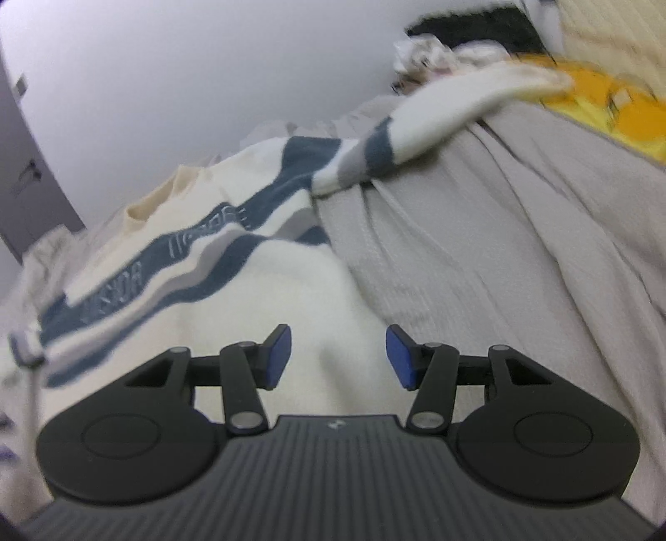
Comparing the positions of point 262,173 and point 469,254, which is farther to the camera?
point 262,173

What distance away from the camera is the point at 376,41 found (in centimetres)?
79.9

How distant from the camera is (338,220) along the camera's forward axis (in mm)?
351

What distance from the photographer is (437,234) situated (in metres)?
0.288

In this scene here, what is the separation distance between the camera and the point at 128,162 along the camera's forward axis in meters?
1.012

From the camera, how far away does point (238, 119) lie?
0.951m

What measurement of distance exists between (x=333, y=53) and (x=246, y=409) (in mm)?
1035

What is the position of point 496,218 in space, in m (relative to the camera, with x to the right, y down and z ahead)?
(0.154, -0.042, 0.272)

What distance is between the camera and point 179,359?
0.079 m

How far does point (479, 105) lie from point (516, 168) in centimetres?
11.7

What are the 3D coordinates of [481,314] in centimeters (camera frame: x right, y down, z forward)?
(10.3, 3.8, 20.4)

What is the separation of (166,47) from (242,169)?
0.766 metres

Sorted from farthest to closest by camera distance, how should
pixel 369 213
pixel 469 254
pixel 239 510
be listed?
pixel 369 213, pixel 469 254, pixel 239 510

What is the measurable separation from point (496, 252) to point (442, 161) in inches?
6.58

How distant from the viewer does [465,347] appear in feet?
0.626

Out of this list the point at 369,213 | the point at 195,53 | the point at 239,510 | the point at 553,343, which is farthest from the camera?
the point at 195,53

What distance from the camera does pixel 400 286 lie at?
0.248 meters

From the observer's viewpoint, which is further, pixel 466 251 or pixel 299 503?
pixel 466 251

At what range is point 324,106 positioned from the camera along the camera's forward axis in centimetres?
94.5

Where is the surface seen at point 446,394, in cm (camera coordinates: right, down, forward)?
(2.6, 3.2, 6.6)

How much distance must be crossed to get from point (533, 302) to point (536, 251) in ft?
0.175

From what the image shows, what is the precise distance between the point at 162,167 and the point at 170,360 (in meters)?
1.228
